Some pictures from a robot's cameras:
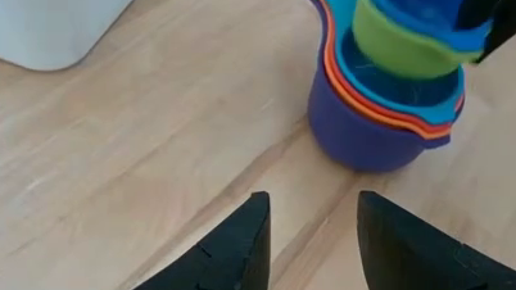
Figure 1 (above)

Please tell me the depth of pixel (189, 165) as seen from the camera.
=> 9.6 in
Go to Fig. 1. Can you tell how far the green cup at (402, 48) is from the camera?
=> 7.4 in
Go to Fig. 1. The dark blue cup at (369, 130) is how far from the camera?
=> 8.3 in
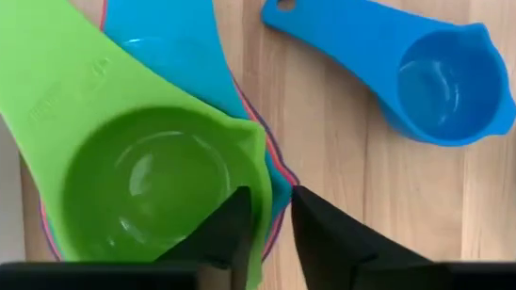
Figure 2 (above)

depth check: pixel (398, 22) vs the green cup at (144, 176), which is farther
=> pixel (398, 22)
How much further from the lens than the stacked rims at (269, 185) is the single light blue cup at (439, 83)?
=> 2.9 in
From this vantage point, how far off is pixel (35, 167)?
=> 3.7 in
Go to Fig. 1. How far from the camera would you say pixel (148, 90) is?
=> 10.6 in
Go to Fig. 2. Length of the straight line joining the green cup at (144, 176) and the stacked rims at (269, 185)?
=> 1.9 in
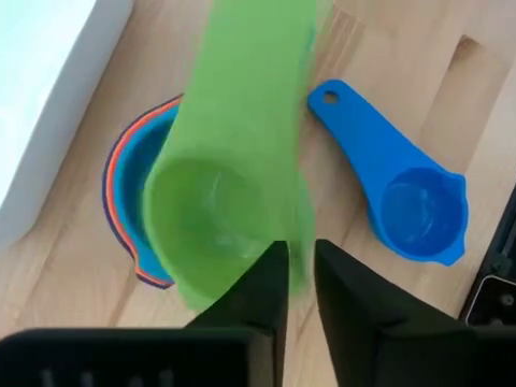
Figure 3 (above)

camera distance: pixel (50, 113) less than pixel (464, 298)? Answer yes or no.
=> yes
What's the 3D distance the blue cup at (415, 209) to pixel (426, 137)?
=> 2.1 in
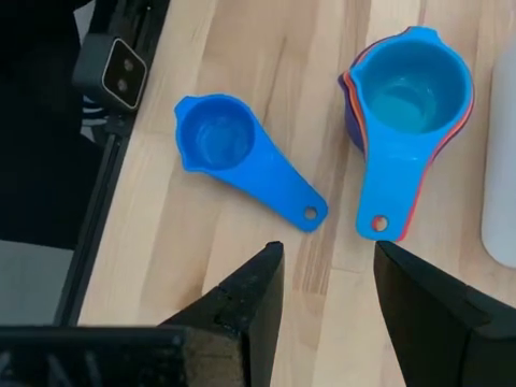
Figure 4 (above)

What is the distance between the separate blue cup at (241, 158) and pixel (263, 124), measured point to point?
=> 1.7 in
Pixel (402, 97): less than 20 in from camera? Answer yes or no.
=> yes
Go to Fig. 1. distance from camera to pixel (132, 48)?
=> 11.3 in
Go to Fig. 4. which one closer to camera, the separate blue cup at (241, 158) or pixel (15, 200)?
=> the separate blue cup at (241, 158)
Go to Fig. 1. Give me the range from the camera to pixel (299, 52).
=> 12.1 in
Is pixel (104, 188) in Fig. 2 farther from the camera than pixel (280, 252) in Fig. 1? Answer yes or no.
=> no
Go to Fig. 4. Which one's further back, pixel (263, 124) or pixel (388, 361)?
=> pixel (263, 124)
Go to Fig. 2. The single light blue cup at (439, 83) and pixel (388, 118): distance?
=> 1.7 in
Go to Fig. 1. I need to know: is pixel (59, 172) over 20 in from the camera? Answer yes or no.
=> no
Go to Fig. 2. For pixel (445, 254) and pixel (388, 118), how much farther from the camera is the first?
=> 1.2 in
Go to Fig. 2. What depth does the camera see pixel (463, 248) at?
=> 7.8 in
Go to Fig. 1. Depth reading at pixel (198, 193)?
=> 9.2 in
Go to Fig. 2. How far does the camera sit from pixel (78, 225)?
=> 3.9 in
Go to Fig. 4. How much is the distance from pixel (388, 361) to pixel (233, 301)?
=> 8.7 in
